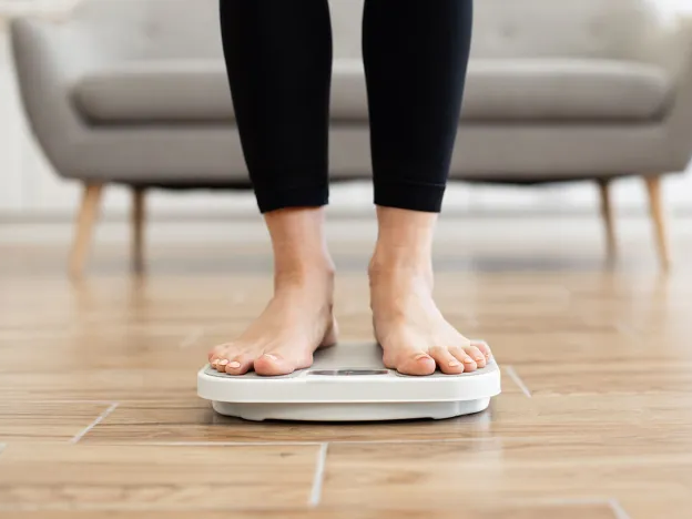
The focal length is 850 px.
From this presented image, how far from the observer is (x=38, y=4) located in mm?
3779

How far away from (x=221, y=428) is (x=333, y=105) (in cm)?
137

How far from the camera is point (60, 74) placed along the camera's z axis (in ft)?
6.78

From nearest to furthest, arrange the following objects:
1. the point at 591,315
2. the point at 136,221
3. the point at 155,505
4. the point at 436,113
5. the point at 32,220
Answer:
the point at 155,505 → the point at 436,113 → the point at 591,315 → the point at 136,221 → the point at 32,220

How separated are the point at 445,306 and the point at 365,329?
296 mm

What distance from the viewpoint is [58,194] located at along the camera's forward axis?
3.73 metres

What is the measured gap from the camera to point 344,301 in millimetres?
1563

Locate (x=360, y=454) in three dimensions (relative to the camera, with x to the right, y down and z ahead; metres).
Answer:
(0.01, 0.14, 0.61)

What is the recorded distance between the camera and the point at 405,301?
813mm

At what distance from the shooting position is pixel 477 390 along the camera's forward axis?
70cm

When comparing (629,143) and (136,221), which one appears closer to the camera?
(629,143)

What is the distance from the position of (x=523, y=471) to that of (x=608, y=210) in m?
1.94

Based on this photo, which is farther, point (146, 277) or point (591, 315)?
point (146, 277)

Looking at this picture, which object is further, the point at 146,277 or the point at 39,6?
the point at 39,6

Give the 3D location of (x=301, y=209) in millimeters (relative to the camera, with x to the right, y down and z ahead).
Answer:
(-43, -49, 823)

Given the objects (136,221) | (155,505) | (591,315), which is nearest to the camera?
(155,505)

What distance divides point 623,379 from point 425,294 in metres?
0.22

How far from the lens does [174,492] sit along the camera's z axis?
534 mm

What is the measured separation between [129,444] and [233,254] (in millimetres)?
2141

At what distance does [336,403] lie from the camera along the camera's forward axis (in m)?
0.70

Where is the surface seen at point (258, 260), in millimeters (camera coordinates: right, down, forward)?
(-258, 2, 2525)

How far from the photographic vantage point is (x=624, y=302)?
1485 millimetres

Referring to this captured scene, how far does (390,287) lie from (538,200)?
3080 mm
